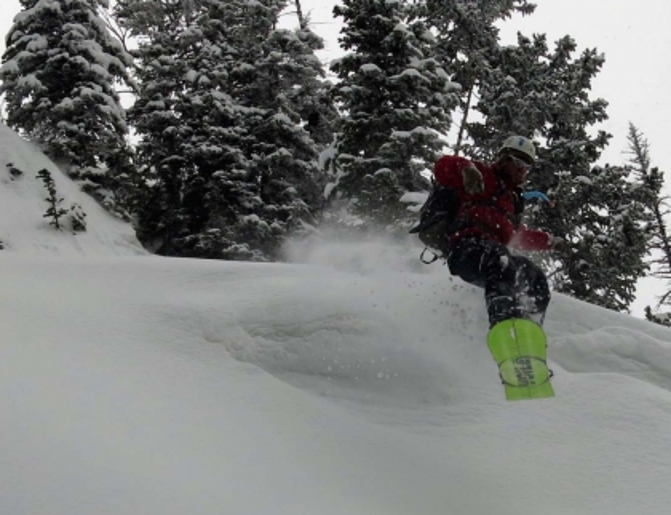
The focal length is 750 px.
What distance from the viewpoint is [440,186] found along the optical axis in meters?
7.35

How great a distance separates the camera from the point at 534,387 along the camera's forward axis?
6.04m

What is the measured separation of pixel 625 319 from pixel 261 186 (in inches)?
705

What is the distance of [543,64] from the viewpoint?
21217 millimetres

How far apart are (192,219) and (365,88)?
327 inches

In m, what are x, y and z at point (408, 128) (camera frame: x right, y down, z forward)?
(1.91, -3.38, 19.35)

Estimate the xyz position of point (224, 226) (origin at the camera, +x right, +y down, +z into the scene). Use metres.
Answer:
(-3.41, -1.03, 24.09)

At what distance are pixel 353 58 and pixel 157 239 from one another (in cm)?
1002

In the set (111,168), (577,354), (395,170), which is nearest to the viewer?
(577,354)

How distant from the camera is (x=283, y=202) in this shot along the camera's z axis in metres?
24.7

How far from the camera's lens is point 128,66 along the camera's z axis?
2425 cm

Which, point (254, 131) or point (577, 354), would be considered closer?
point (577, 354)

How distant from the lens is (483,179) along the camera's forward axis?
23.4 ft

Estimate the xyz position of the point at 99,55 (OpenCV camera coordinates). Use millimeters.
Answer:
(-7048, -6147, 23174)

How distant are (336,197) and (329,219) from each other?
8.58 feet

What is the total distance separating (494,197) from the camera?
7.22 metres

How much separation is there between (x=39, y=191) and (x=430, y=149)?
33.7 ft

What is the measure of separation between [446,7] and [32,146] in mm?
12685

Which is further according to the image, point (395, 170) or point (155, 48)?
point (155, 48)

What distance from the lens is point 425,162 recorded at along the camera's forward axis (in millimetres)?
19529

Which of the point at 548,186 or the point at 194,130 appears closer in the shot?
the point at 548,186

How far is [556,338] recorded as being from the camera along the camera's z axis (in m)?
7.63

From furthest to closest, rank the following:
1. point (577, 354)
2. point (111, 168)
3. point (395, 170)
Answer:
1. point (111, 168)
2. point (395, 170)
3. point (577, 354)
